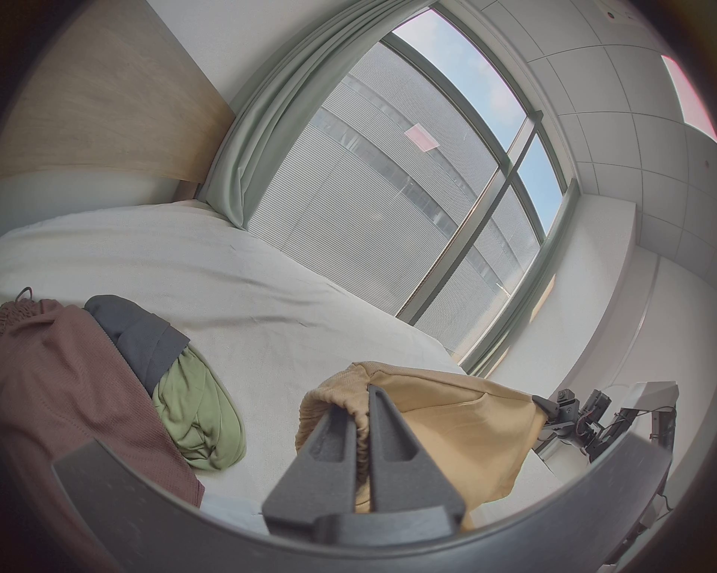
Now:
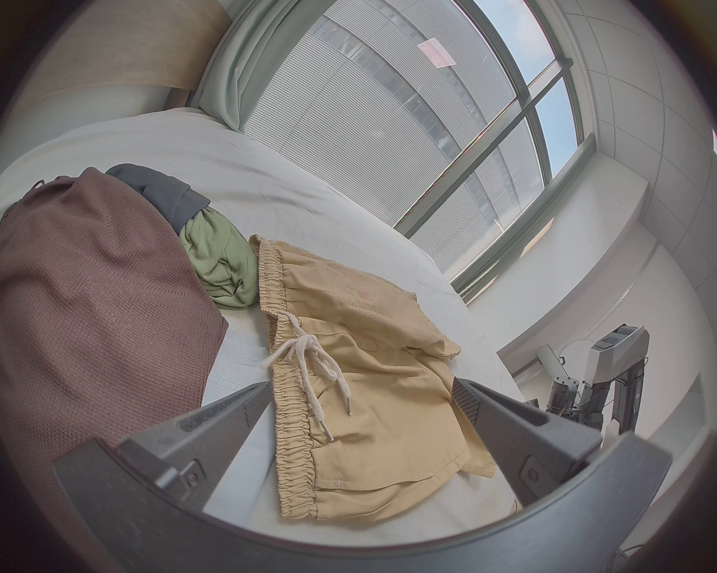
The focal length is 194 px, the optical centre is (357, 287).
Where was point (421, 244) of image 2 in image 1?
[429, 325]
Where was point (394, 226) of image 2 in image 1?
[398, 313]
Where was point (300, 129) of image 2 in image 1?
[301, 227]
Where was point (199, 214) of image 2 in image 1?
[175, 364]
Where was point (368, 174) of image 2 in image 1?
[367, 266]
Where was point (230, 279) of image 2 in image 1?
[203, 443]
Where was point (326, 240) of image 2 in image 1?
[318, 361]
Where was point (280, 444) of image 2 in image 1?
out of view
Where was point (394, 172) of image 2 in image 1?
[393, 262]
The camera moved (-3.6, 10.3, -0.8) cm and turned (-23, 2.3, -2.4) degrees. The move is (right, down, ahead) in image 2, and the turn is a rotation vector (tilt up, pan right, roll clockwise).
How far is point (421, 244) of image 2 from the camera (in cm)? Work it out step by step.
Same point in image 1: (429, 325)
Lens distortion: small
With the camera's turn undone = (429, 325) rotated by (23, -2.3, 2.4) degrees = (420, 249)
Shift in y = 249 − 244 = 5 px, too small to triangulate
Depth ≈ 162.3 cm
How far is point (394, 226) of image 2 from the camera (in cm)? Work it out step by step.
Same point in image 1: (398, 313)
Lens distortion: small
With the camera's turn undone = (398, 313) rotated by (23, -2.3, 2.4) degrees = (391, 235)
Shift in y = 235 − 226 = 9 px, too small to triangulate
Depth ≈ 156.1 cm
